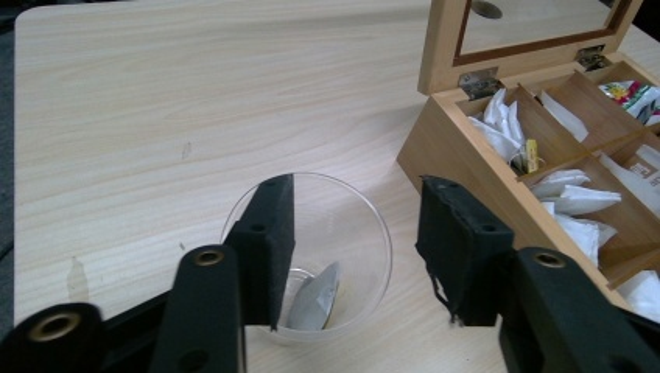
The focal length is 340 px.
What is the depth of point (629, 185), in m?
0.24
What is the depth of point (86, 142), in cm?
25.9
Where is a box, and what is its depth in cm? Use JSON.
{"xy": [553, 39], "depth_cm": 27.5}
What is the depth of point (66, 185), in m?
0.24
